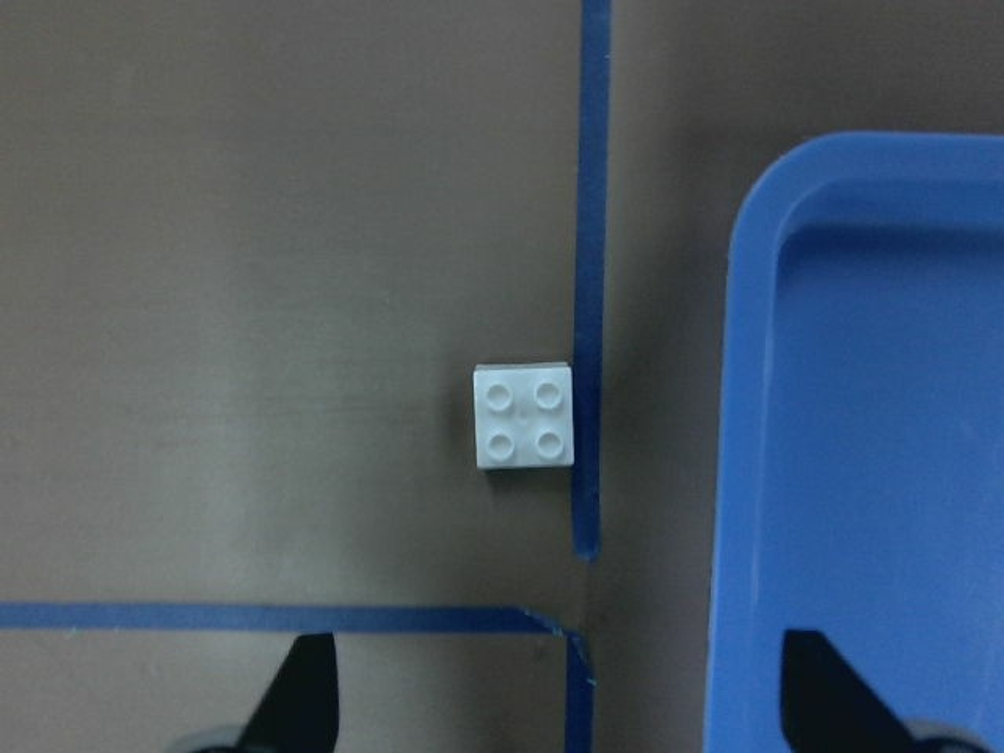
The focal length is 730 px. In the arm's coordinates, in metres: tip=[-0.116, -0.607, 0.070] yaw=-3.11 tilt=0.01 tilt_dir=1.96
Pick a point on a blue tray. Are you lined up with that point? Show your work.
Blue tray: at (858, 534)
Where the gripper would land: (541, 518)
Error right in the image ≈ 0.107 m
Error up in the image ≈ -0.006 m
Image right, in the arm's axes = (cos(yaw), sin(yaw)) = (cos(-3.11), sin(-3.11)) = (-1.000, -0.032)
Image up, in the arm's axes = (-sin(yaw), cos(yaw)) = (0.032, -1.000)
Move = error right * image right + error up * image up = 0.107 * (-1.000, -0.032) + (-0.006) * (0.032, -1.000) = (-0.107, 0.003) m
Goal = tip + move = (-0.116, -0.607) + (-0.107, 0.003) = (-0.223, -0.604) m
Length of the move = sqrt((-0.107)^2 + 0.003^2) = 0.107 m
Lined up (within 0.02 m)? 0.107 >= 0.02, so no
